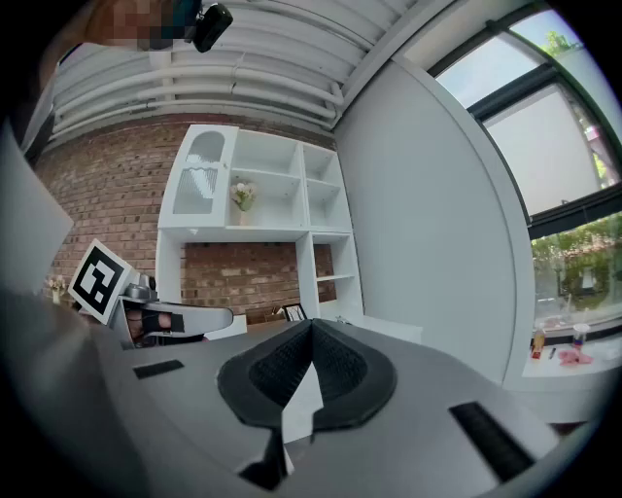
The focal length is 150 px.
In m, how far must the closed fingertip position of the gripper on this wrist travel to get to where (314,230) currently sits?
0.696

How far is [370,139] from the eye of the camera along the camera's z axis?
106.1 cm

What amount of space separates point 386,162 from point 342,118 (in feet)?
3.220

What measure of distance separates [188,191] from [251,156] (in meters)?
0.553

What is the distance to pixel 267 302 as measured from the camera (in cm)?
89.1

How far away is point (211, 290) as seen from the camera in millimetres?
764

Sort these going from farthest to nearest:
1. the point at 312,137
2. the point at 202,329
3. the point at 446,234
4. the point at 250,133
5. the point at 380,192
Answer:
the point at 312,137 → the point at 380,192 → the point at 250,133 → the point at 446,234 → the point at 202,329

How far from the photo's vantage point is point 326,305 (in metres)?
0.968

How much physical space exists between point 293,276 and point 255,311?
35.9 centimetres

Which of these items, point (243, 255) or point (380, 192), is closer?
point (243, 255)

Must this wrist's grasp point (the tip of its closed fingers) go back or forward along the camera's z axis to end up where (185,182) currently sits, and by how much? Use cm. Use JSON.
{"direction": "forward", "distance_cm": 43.2}

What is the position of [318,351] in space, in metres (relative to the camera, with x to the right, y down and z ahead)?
(0.004, 0.075, 0.093)

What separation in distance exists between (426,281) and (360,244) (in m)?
0.629

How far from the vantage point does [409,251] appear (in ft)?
2.782

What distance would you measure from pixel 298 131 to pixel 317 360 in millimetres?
1846

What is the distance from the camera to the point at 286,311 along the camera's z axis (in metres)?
0.825

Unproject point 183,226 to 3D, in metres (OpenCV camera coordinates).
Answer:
(-0.546, -0.090, 0.499)

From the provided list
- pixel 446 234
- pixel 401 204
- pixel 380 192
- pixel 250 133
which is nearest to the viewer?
pixel 446 234

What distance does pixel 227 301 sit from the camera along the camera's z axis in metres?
0.793

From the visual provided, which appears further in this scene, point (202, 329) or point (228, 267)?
point (228, 267)

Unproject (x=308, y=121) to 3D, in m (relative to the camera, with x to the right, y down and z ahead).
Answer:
(-0.045, -1.450, 1.380)

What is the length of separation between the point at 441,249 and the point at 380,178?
27.02 inches

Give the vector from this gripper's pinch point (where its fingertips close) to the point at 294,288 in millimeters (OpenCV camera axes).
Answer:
(-114, 231, 881)

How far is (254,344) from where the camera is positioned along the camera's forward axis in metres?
0.067

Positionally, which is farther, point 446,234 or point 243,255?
point 243,255

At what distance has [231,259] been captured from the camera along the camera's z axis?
0.853 metres

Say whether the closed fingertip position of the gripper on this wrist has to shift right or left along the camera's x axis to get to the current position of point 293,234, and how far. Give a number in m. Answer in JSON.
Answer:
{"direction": "left", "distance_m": 0.101}
